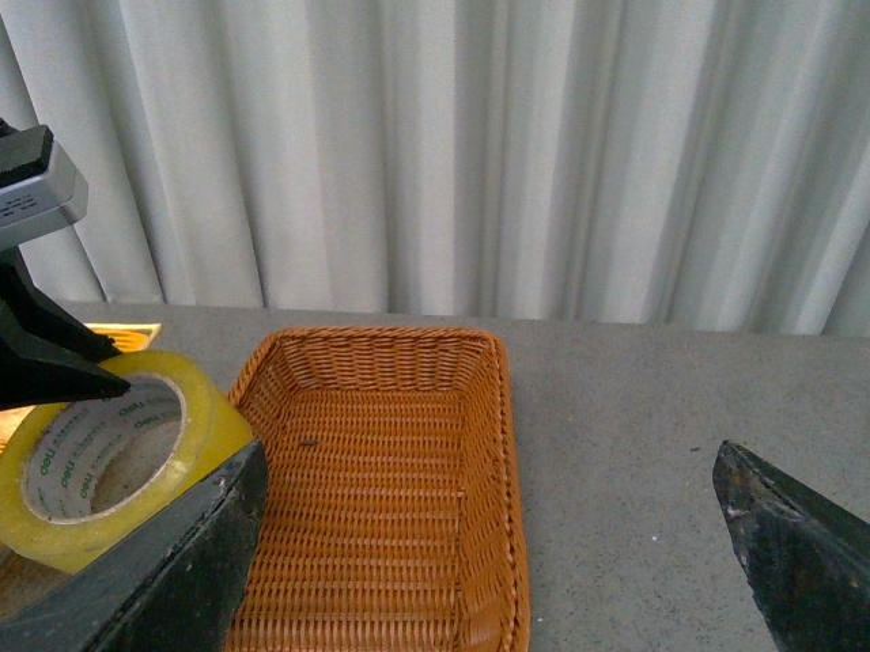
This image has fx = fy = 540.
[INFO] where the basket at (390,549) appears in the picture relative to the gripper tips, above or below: below
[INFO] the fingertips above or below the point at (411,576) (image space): above
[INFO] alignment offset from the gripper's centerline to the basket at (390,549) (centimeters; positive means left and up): 4.1, -26.5
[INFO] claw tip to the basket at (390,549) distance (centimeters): 32.7
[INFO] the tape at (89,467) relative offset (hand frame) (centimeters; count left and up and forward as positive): 20.2, -14.6, 14.5
